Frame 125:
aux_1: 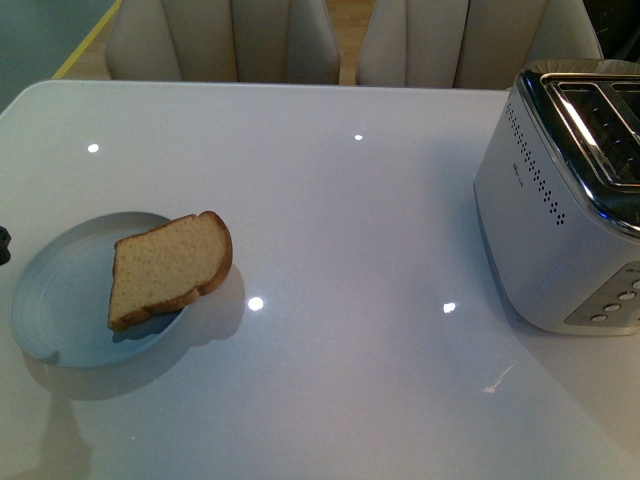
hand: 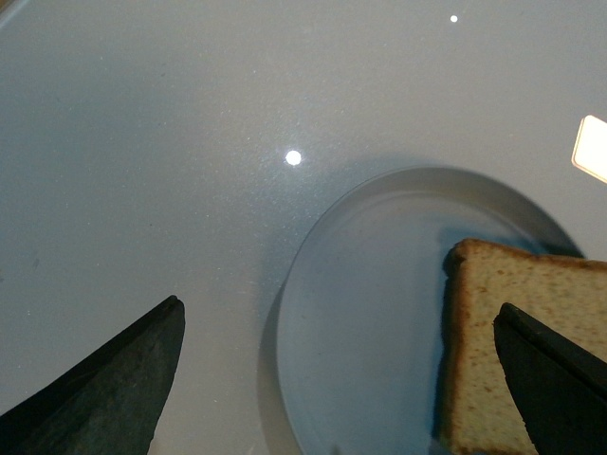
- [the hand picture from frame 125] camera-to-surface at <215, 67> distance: 24.4 cm.
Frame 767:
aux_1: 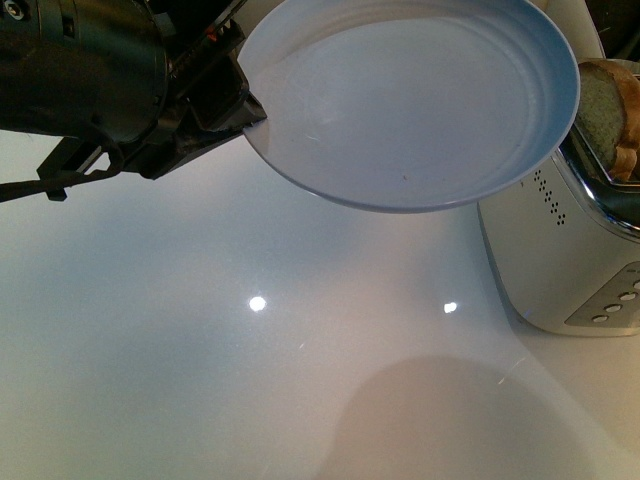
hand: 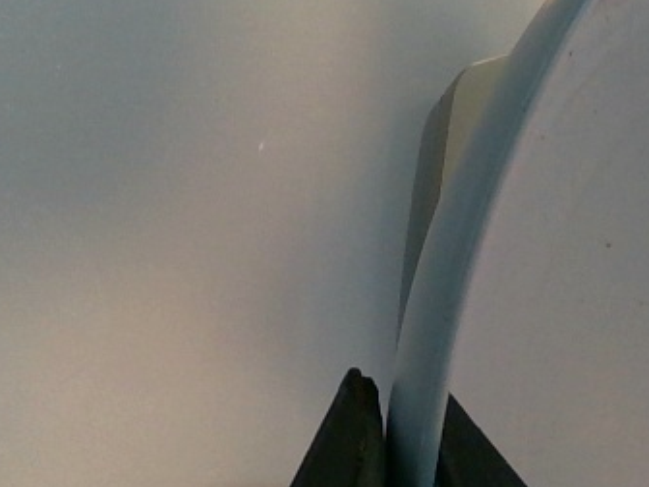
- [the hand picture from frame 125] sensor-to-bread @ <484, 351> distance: 19.5 cm.
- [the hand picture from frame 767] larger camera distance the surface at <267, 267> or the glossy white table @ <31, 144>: The surface at <267, 267>.
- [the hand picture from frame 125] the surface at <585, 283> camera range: 20.0 cm.
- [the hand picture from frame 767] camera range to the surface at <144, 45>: 36.4 cm.
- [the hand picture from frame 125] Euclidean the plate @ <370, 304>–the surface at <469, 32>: 23.4 cm.
